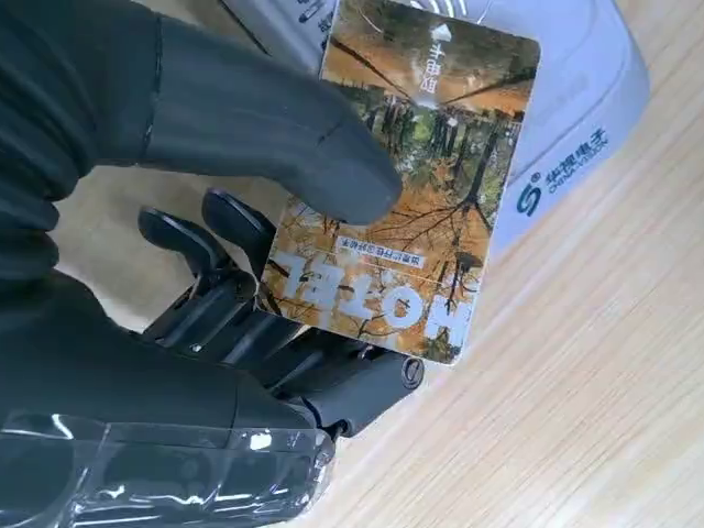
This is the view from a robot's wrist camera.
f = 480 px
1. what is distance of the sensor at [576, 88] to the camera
142 mm
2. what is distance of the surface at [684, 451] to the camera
238 mm
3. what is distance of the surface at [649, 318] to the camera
200 mm
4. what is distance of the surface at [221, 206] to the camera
136 mm
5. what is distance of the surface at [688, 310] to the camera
203 mm
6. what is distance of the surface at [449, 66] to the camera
118 mm
